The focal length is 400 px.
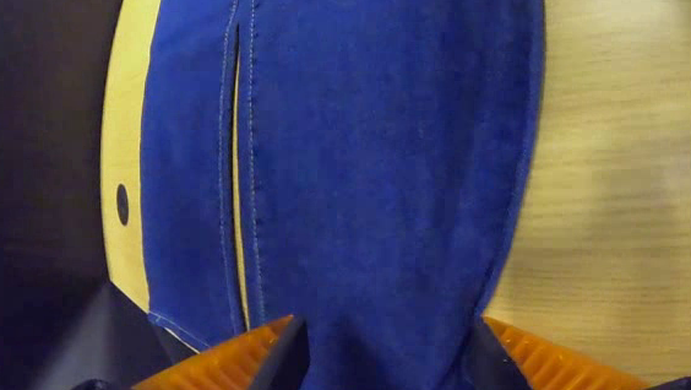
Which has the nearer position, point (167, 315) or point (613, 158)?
point (613, 158)

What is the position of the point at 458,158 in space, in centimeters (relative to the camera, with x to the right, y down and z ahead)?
(4.3, -1.5, 14.5)

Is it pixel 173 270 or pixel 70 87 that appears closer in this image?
pixel 173 270

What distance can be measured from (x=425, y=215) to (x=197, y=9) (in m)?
0.286

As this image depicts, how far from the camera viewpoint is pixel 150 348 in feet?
1.645

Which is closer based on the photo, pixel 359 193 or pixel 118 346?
pixel 359 193

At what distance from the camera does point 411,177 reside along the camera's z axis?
0.159 meters

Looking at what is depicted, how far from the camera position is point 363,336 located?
0.183 m

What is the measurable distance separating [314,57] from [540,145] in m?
0.127

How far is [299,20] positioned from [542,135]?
0.497 ft

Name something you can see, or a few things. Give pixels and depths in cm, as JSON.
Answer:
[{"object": "wooden desk", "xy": [689, 128], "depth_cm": 8.5}]

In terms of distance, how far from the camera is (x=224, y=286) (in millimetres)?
274

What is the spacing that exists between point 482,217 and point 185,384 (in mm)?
121

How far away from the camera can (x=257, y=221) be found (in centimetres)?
23.4

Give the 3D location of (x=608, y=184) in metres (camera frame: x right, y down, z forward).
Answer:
(0.086, -0.001, 0.109)

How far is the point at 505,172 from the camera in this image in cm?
13.2

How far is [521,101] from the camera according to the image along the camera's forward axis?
12.5cm

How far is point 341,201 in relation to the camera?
0.612ft
